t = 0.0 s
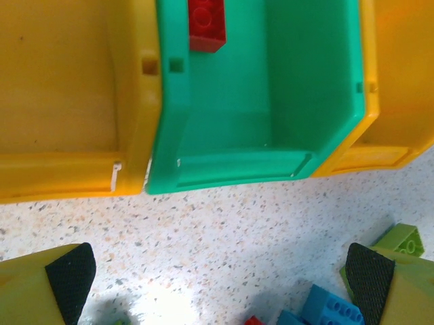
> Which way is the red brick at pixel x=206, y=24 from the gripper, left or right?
left
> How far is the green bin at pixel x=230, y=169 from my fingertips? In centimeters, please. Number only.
7.4
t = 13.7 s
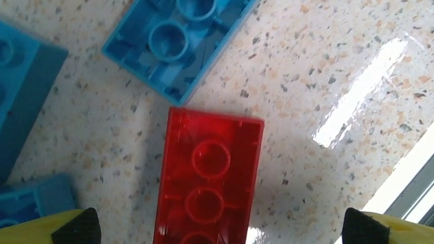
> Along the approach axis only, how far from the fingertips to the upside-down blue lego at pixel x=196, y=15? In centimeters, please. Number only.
4.6
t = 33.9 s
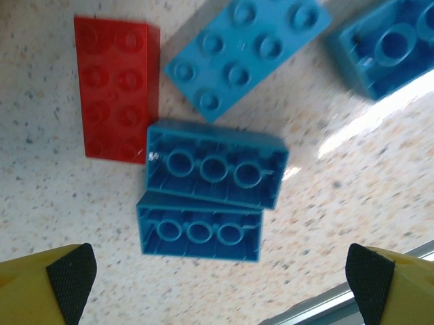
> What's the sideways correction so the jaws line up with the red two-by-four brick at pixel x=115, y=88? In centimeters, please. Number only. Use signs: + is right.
-4.7
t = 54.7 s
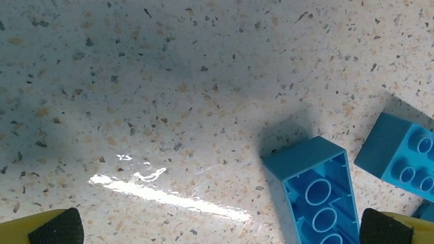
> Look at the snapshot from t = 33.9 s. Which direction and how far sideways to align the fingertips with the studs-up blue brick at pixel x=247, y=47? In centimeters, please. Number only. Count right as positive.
1.0
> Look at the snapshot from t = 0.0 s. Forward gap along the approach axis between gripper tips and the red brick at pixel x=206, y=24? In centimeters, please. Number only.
12.7
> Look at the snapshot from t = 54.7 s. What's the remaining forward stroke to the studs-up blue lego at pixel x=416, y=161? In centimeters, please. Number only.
5.1
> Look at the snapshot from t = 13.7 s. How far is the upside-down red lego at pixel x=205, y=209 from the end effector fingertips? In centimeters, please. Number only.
1.0
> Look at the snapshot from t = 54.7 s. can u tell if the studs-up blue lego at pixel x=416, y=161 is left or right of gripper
right
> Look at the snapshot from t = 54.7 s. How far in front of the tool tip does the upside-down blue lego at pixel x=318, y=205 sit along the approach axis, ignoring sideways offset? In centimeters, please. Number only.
3.1
